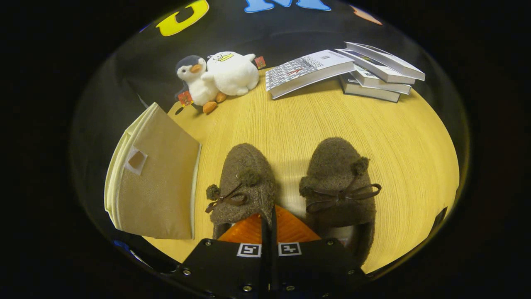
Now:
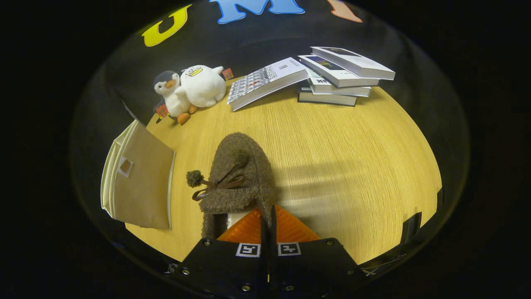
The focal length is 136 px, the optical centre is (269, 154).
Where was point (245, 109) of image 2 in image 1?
[287, 97]
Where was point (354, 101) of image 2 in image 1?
[397, 98]
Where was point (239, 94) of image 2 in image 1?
[281, 80]
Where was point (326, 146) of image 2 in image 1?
[383, 141]
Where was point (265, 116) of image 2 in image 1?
[312, 106]
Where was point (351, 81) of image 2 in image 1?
[397, 77]
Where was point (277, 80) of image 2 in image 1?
[323, 69]
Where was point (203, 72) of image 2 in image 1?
[233, 58]
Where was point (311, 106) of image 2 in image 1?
[358, 99]
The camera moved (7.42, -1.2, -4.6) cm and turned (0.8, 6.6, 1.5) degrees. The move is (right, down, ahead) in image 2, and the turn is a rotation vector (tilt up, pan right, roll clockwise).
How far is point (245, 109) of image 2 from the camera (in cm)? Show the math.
Match in image 1: (287, 97)
Lens distortion: too large to triangulate
Depth by eye ≈ 37.0 cm
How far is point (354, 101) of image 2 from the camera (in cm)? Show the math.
Match in image 1: (397, 98)
Lens distortion: too large to triangulate
Depth by eye ≈ 27.5 cm
